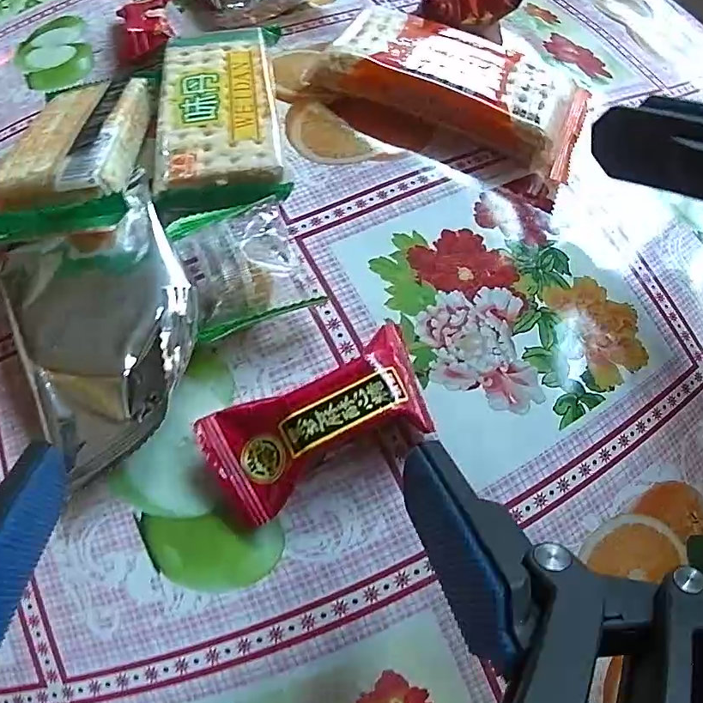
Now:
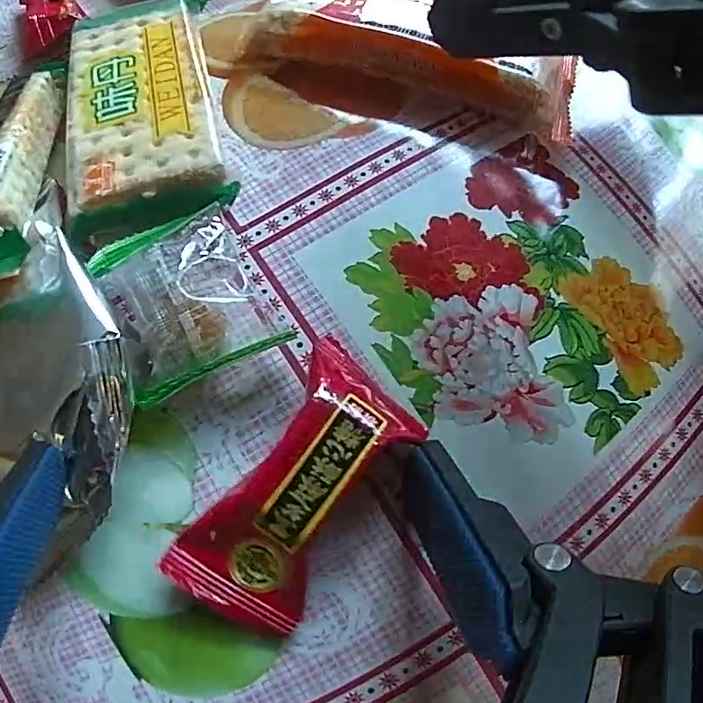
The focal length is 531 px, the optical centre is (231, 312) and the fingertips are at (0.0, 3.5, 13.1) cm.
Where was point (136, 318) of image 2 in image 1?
[203, 274]
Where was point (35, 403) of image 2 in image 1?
[113, 333]
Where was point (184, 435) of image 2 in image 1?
[226, 371]
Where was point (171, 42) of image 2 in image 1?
[248, 67]
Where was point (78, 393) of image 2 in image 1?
[153, 325]
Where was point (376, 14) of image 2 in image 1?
[418, 64]
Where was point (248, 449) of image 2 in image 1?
[277, 386]
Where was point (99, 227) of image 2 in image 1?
[177, 204]
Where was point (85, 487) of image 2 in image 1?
[143, 407]
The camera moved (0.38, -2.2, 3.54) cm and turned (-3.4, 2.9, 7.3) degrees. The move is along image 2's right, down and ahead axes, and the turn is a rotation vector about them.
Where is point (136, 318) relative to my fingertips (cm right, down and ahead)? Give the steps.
Match in image 1: (203, 274)
Lens distortion: small
Corrected for the turn = (203, 274) rotated by (3.4, -2.9, -7.3) degrees = (169, 248)
Disparity in y = 248 − 318 = -70 px
Pixels from centre = 248 − 312 = -64 px
Depth = (focal length × move down − pixels from centre × move ahead) / disparity = (531 × (-2.2) − (-64) × 3.54) / (-70) = (-1168.2 − (-226.56)) / (-70) = -941.64 / (-70) = 13.5 cm
Right of the camera = (x − centre x) × depth / focal length = (136 − 231) × 13.5 / 531 = -2.4 cm
Down from the camera = (y − centre y) × depth / focal length = (318 − 312) × 13.5 / 531 = 0.2 cm
Offset = (right, down, depth) − fingertips = (-2.4, 0.2, 13.5) − (0.0, 3.5, 13.1) = (-2.4, -3.3, 0.4) cm
If I closed now, would that point be between the fingertips? no
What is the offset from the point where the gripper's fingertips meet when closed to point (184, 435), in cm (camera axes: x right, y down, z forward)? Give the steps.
Match in image 1: (226, 371)
Lens distortion: small
Corrected for the turn = (226, 371) rotated by (3.4, -2.9, -7.3) degrees = (205, 341)
Disparity in y = 341 − 435 = -94 px
Pixels from centre = 341 − 312 = 29 px
Depth = (focal length × move down − pixels from centre × move ahead) / disparity = (531 × (-2.2) − 29 × 3.54) / (-94) = (-1168.2 − 102.66) / (-94) = -1270.86 / (-94) = 13.5 cm
Right of the camera = (x − centre x) × depth / focal length = (184 − 231) × 13.5 / 531 = -1.2 cm
Down from the camera = (y − centre y) × depth / focal length = (435 − 312) × 13.5 / 531 = 3.1 cm
Offset = (right, down, depth) − fingertips = (-1.2, 3.1, 13.5) − (0.0, 3.5, 13.1) = (-1.2, -0.4, 0.4) cm
If I closed now, would that point be between the fingertips? maybe
